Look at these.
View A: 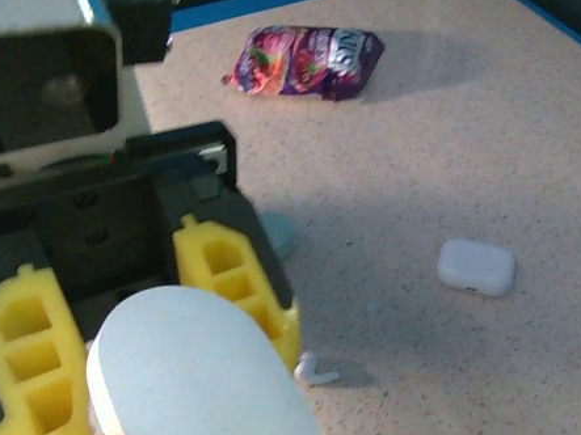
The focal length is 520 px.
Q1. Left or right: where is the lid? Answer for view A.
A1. left

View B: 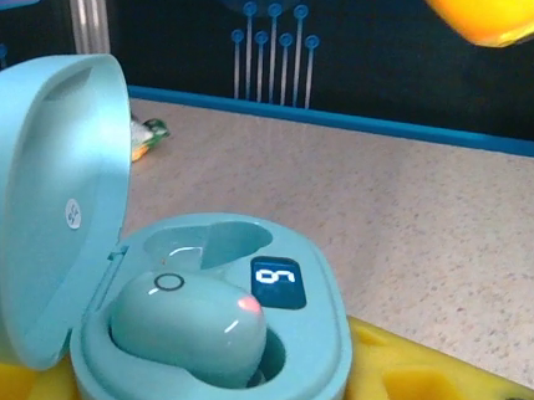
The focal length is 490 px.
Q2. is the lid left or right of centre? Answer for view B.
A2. left

